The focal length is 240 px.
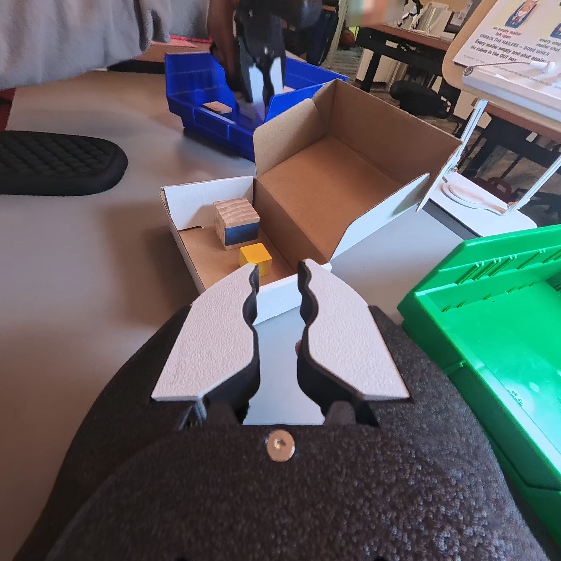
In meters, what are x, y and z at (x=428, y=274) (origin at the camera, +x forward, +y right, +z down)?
(0.191, 0.121, -0.005)

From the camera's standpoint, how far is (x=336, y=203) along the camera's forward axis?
0.233 metres

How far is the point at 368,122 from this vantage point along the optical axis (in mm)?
228

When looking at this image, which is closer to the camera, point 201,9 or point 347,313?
point 347,313

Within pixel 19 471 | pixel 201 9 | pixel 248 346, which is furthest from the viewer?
pixel 201 9

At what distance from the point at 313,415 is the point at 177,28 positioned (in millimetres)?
519

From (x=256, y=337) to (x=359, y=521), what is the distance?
0.051 m

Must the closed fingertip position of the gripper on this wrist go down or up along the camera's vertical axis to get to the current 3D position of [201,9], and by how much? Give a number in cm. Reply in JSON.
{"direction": "up", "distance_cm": 35.8}

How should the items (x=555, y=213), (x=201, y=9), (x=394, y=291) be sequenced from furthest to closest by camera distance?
(x=555, y=213) → (x=201, y=9) → (x=394, y=291)

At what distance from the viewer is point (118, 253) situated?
9.55 inches

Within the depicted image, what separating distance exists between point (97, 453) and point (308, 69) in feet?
2.237

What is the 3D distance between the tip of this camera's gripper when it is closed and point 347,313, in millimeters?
63

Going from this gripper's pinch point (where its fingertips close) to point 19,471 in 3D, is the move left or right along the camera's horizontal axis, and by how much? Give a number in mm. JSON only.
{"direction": "left", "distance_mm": 149}

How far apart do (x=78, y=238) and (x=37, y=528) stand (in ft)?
0.920

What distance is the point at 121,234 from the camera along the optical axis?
26.0 cm

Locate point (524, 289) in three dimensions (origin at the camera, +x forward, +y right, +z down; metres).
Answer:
(0.306, 0.317, 0.012)

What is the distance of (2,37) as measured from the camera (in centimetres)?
24.0

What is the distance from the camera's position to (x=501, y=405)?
0.154 meters

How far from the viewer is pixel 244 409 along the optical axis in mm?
172

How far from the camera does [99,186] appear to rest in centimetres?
29.2

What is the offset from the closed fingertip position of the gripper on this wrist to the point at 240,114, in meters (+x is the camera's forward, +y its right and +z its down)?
(0.374, -0.089, -0.357)

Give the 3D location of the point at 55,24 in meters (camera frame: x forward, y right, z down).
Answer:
(0.256, -0.245, -0.278)

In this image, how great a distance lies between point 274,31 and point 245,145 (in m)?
0.147

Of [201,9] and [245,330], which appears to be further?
[201,9]

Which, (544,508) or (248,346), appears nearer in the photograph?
(248,346)

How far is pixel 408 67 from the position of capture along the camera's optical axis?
12.913ft

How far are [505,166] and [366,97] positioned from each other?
2978 mm
